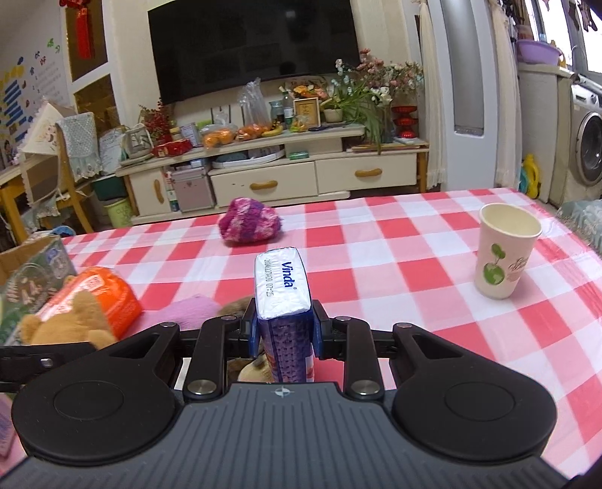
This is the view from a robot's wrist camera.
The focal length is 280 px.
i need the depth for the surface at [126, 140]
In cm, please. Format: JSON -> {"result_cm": 150.2}
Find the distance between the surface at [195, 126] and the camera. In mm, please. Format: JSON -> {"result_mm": 1477}
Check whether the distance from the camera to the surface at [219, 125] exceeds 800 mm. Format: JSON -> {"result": true}
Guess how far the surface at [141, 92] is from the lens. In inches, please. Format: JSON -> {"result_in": 58.1}
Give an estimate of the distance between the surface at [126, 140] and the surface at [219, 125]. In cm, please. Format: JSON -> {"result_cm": 65.2}
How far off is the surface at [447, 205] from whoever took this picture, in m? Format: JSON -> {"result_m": 0.431}
